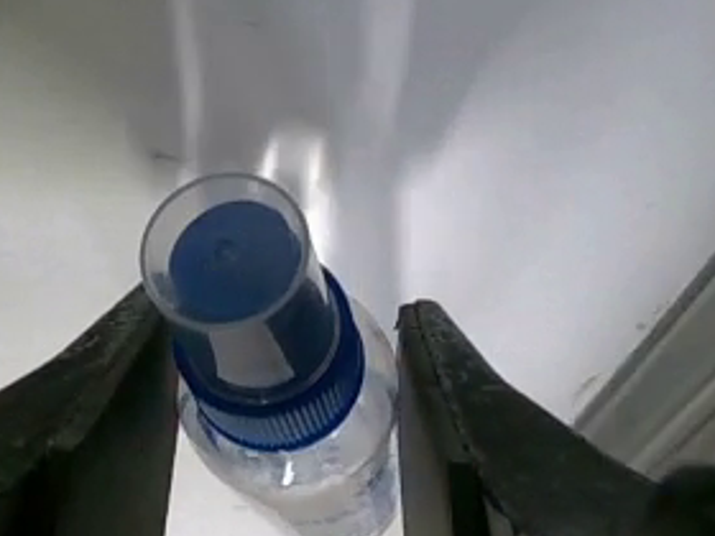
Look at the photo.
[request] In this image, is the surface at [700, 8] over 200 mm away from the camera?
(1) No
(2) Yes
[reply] 1
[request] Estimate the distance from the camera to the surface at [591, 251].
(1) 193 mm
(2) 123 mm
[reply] 1
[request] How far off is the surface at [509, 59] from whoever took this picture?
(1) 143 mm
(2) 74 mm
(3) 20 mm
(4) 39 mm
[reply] 1
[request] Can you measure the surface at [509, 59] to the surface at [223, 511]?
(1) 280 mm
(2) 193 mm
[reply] 2
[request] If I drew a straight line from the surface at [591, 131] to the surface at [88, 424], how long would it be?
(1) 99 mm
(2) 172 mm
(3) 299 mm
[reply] 1
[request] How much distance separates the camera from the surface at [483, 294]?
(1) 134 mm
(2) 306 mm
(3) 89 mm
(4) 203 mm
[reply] 4
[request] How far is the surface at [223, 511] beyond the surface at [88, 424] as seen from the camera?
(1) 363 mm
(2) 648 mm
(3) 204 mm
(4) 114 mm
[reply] 3
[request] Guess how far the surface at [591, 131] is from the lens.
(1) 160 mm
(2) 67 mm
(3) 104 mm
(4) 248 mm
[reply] 1
